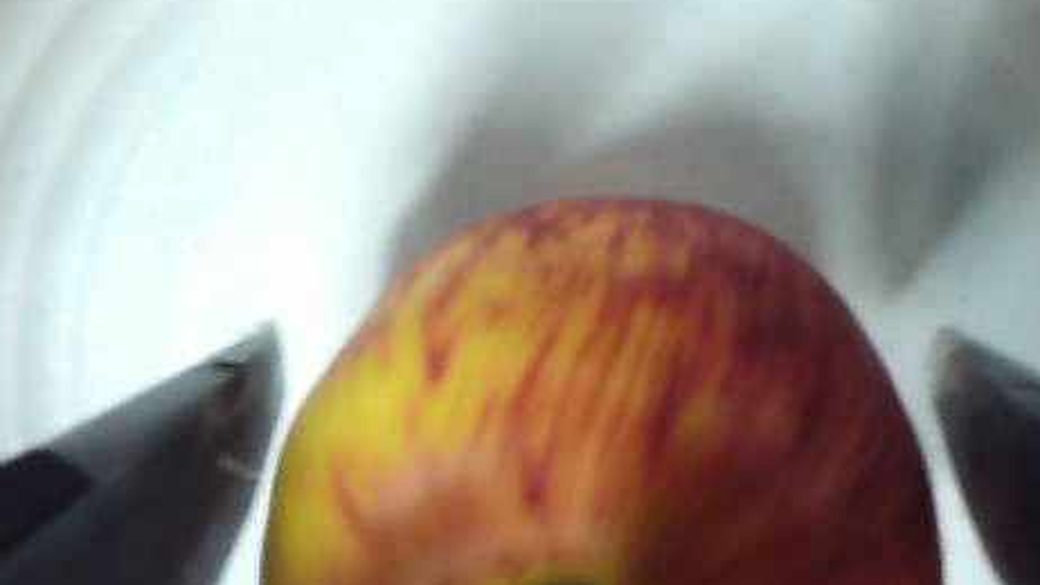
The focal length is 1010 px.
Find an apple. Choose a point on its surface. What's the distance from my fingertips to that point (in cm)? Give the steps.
Where the fingertips would meet: pixel (611, 357), depth ≈ 13.4 cm
Apple: pixel (606, 455), depth ≈ 8.3 cm
Forward = object depth - fingertip depth = 8.3 - 13.4 = -5.1 cm
Right of the fingertips ≈ 0.0 cm
Down from the fingertips ≈ -0.2 cm
Total distance = √(forward² + right² + down²) = √((-5.1)² + 0.0² + (-0.2)²) = 5.1 cm
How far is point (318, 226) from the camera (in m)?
0.15
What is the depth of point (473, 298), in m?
0.09
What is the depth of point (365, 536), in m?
0.09
